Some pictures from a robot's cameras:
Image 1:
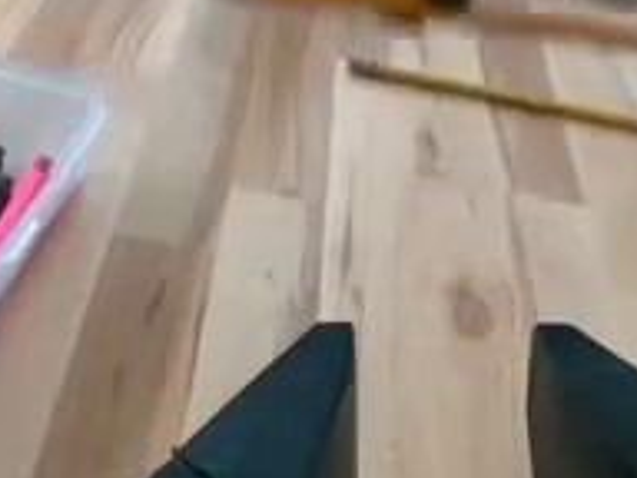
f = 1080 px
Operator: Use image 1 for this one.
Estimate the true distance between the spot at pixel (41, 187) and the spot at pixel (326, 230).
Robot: 123mm.
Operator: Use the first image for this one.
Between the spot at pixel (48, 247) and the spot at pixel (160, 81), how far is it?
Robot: 145mm.
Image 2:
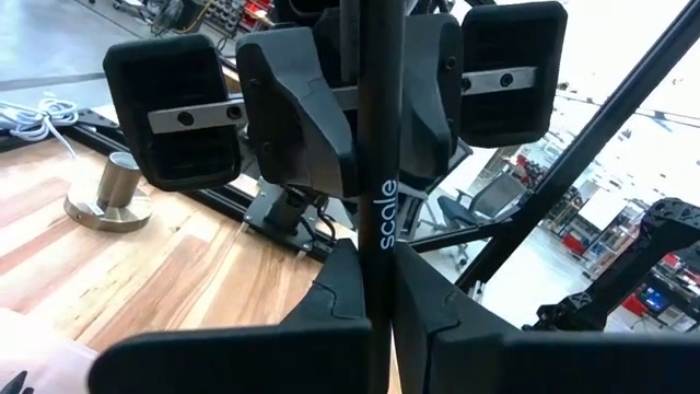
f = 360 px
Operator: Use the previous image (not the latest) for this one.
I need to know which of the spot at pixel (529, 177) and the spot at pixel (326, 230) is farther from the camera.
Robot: The spot at pixel (529, 177).
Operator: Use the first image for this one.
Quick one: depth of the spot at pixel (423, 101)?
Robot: 589mm.
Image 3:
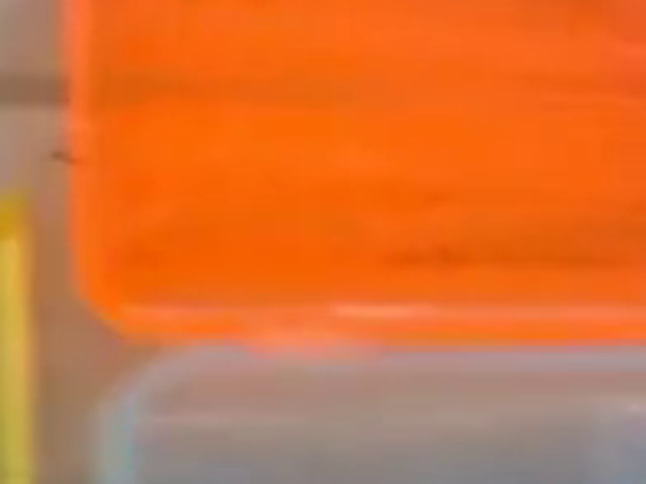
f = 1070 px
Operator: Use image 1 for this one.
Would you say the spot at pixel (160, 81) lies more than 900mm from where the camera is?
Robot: No.
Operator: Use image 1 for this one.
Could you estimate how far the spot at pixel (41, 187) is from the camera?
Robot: 439mm.
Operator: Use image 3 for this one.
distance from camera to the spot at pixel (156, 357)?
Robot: 250mm.
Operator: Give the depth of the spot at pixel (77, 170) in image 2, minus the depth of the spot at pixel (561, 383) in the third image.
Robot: 189mm.
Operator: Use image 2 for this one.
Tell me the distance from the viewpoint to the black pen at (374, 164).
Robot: 88mm.
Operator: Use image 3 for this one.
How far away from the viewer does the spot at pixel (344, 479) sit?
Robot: 265mm.
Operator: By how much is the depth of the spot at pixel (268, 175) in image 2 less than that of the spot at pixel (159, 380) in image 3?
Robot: 99mm.
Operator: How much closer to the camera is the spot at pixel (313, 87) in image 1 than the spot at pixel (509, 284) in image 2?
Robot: 2702mm.
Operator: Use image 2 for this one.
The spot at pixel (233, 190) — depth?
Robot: 639mm.
